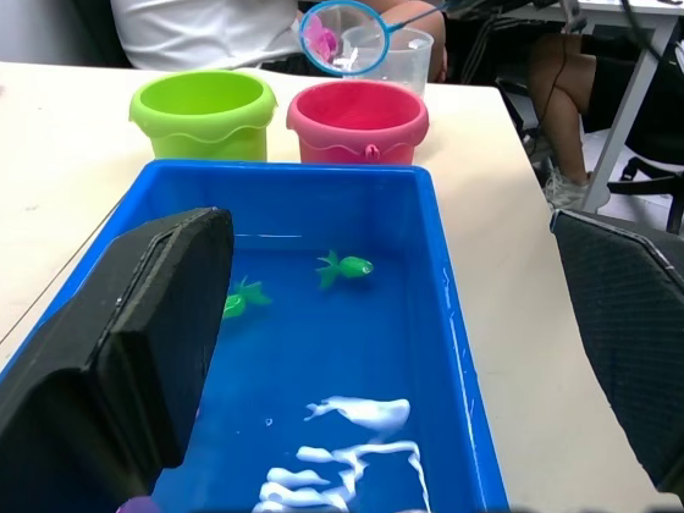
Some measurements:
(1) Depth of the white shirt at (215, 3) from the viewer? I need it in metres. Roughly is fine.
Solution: around 0.86 metres
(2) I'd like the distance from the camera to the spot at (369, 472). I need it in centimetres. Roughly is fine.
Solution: around 23 centimetres
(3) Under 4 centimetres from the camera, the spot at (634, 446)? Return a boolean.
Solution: false
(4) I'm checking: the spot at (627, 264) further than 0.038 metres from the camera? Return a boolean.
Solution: true
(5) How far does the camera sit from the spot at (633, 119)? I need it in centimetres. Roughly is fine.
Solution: around 123 centimetres
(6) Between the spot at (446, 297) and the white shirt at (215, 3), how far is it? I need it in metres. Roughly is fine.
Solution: around 0.84 metres
